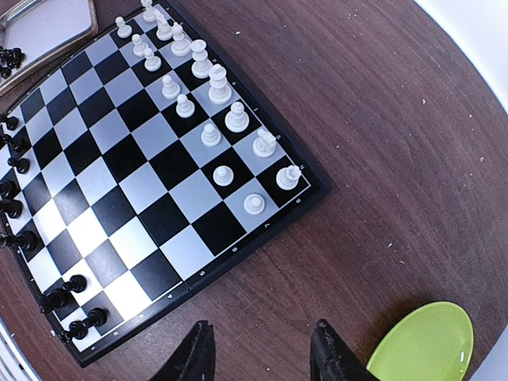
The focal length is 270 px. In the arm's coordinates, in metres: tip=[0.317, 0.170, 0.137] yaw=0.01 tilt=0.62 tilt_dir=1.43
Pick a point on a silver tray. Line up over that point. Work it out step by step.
Silver tray: pixel (55, 27)
Spot straight below the gripper: (247, 283)
Error right in the image ≈ -0.251 m
Error up in the image ≈ 0.294 m
Image right, in the arm's axes = (cos(yaw), sin(yaw)) = (cos(0.01), sin(0.01)) = (1.000, 0.010)
Image up, in the arm's axes = (-sin(yaw), cos(yaw)) = (-0.010, 1.000)
Move = error right · image right + error up · image up = -0.251 · (1.000, 0.010) + 0.294 · (-0.010, 1.000) = (-0.254, 0.291) m
Goal = tip + move = (0.317, 0.170) + (-0.254, 0.291) = (0.063, 0.461) m
Distance to move = √((-0.254)² + 0.291²) = 0.386 m
Lined up to begin with (within 0.02 m)? 0.386 ≥ 0.02, so no
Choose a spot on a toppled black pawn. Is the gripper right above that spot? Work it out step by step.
Toppled black pawn: pixel (24, 164)
Spot straight below the gripper: (247, 283)
Error right in the image ≈ -0.217 m
Error up in the image ≈ 0.100 m
Image right, in the arm's axes = (cos(yaw), sin(yaw)) = (cos(0.01), sin(0.01)) = (1.000, 0.010)
Image up, in the arm's axes = (-sin(yaw), cos(yaw)) = (-0.010, 1.000)
Move = error right · image right + error up · image up = -0.217 · (1.000, 0.010) + 0.100 · (-0.010, 1.000) = (-0.218, 0.098) m
Goal = tip + move = (0.317, 0.170) + (-0.218, 0.098) = (0.099, 0.268) m
Distance to move = √((-0.218)² + 0.098²) = 0.239 m
Lined up (within 0.02 m)? 0.239 ≥ 0.02, so no
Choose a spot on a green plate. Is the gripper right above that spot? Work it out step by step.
Green plate: pixel (427, 347)
Spot straight below the gripper: (247, 283)
Error right in the image ≈ 0.189 m
Error up in the image ≈ -0.093 m
Image right, in the arm's axes = (cos(yaw), sin(yaw)) = (cos(0.01), sin(0.01)) = (1.000, 0.010)
Image up, in the arm's axes = (-sin(yaw), cos(yaw)) = (-0.010, 1.000)
Move = error right · image right + error up · image up = 0.189 · (1.000, 0.010) + (-0.093) · (-0.010, 1.000) = (0.190, -0.091) m
Goal = tip + move = (0.317, 0.170) + (0.190, -0.091) = (0.507, 0.079) m
Distance to move = √(0.190² + (-0.091)²) = 0.211 m
Lined up (within 0.02 m)? 0.211 ≥ 0.02, so no
